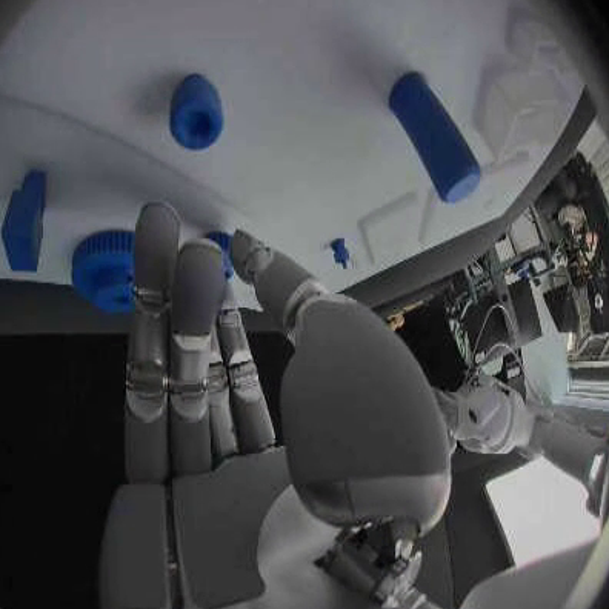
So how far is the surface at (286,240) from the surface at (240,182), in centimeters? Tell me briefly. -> Measured in 3D, the distance from the surface at (286,240) to the surface at (240,182) is 6.8 cm.
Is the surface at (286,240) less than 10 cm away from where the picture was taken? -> Nope.
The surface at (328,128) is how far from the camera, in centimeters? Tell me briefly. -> Looking through the camera, the surface at (328,128) is about 7.6 cm away.
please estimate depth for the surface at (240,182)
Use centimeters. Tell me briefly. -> Looking through the camera, the surface at (240,182) is about 8.9 cm away.
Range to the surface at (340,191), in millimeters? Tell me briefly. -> From where the picture was taken, the surface at (340,191) is about 120 mm away.
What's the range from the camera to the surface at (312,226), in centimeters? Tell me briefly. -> Along the camera's viewing axis, the surface at (312,226) is 14.9 cm out.
